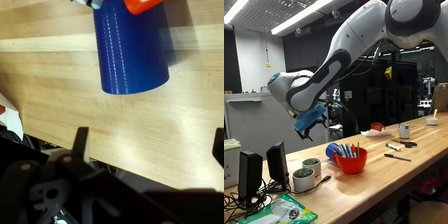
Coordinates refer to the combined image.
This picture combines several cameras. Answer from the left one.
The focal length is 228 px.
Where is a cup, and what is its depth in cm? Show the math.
Position in the image: (131, 53)
Endpoints: (97, 48), (161, 42)
Span in the image = sqrt((161 - 97)**2 + (48 - 42)**2) = 64 px
Real span ~ 6.9 cm
Depth = focal length * real span / span in the image = 228 * 6.9 / 64 = 24.6 cm
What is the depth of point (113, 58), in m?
0.235
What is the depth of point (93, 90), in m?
0.397
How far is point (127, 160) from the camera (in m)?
0.453
